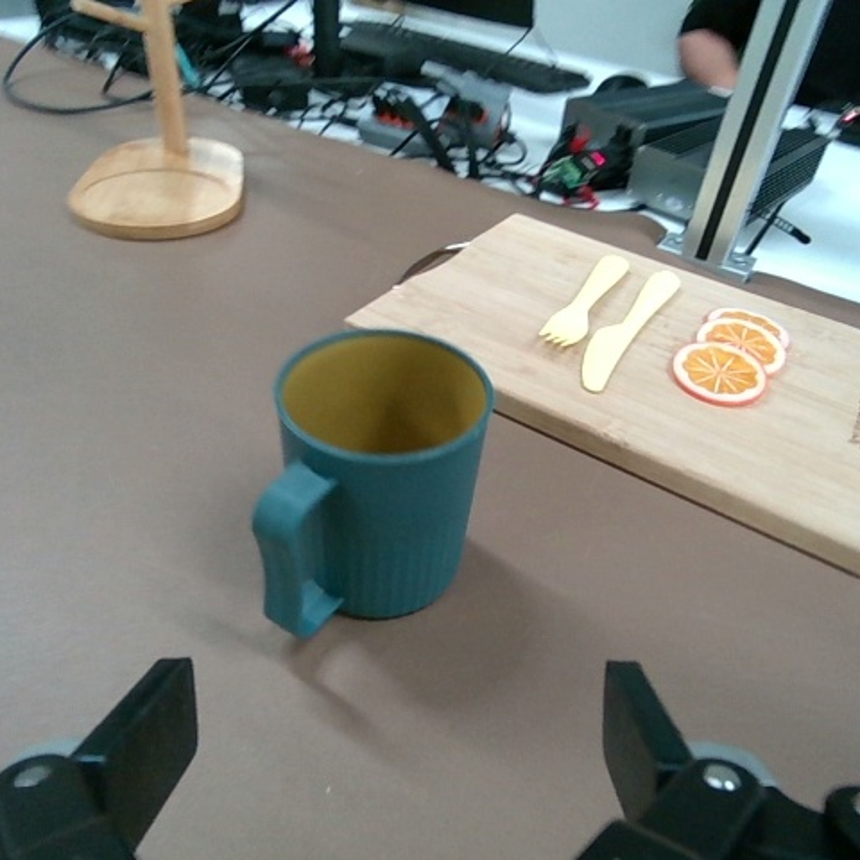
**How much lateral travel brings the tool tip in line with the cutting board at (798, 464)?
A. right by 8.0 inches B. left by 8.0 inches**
A

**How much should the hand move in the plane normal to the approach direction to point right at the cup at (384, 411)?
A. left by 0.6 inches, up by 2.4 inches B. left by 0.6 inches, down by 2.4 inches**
A

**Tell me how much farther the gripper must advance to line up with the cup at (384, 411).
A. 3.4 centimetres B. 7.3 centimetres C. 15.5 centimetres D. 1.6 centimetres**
C

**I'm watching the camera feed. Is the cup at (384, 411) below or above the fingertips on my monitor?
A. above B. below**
A

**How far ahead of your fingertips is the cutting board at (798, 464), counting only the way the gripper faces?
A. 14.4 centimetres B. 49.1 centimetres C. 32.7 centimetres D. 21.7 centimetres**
D

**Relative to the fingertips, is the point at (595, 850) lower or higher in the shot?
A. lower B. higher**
A

